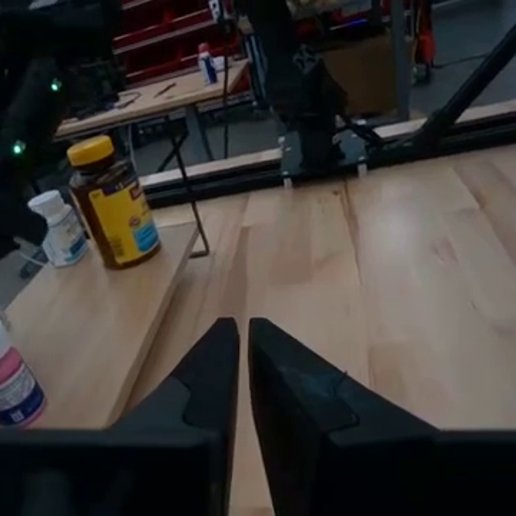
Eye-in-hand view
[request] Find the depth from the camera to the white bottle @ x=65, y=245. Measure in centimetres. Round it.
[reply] about 56 cm
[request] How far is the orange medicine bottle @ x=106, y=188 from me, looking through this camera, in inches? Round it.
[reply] about 19 in
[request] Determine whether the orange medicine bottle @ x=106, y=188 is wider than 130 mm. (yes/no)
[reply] no
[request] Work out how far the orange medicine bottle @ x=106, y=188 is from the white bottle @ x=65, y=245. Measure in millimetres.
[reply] about 122 mm
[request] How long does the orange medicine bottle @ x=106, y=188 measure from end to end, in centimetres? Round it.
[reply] about 14 cm
